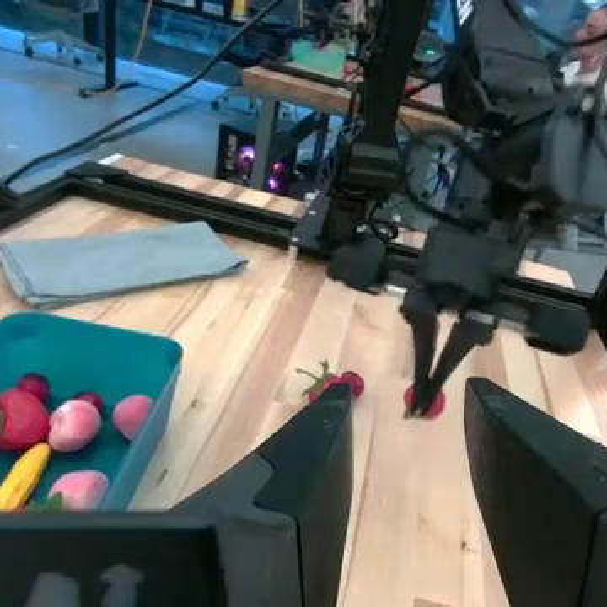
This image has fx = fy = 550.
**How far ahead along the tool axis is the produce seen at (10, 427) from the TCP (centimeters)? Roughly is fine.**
Approx. 20 centimeters.

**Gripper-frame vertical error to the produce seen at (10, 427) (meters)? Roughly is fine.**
Down: 0.14 meters.

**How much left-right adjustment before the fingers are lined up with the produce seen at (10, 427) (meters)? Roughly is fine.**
Left: 0.23 meters.

